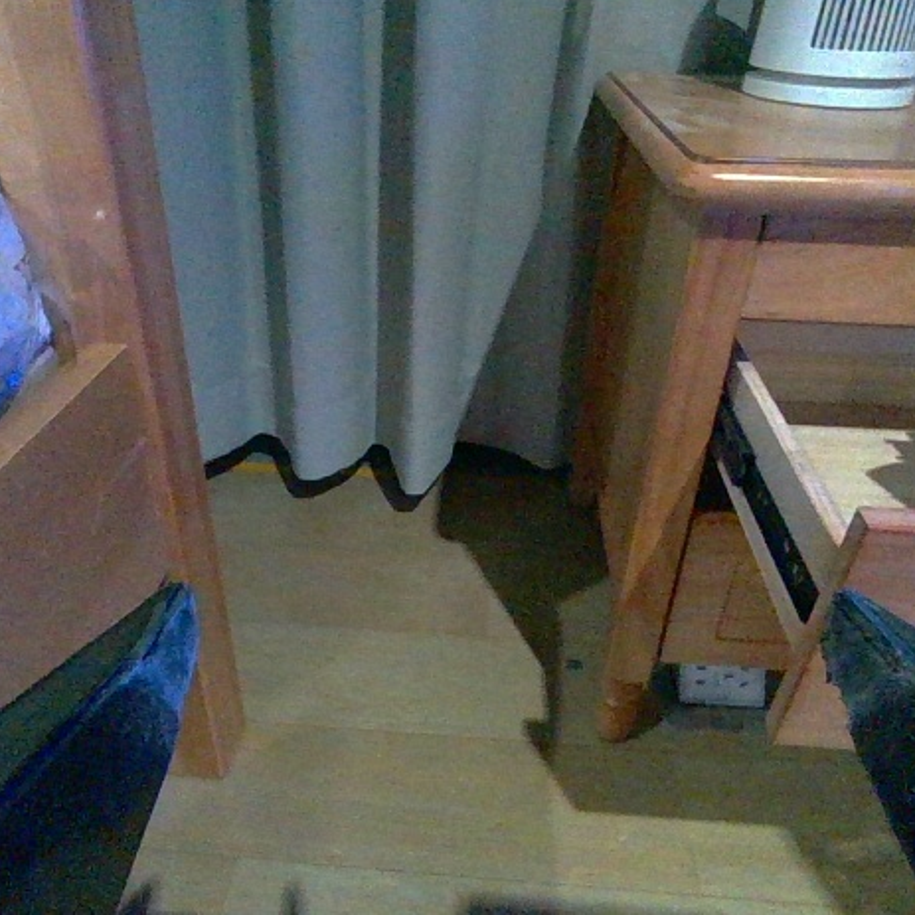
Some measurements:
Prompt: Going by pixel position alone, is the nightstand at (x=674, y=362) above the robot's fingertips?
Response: Yes.

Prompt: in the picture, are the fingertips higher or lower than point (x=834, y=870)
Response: Higher.

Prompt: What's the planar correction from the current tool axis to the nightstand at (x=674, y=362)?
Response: 5.7 in right; 5.3 in down.

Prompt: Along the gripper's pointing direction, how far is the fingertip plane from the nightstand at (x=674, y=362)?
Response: 15.3 in.

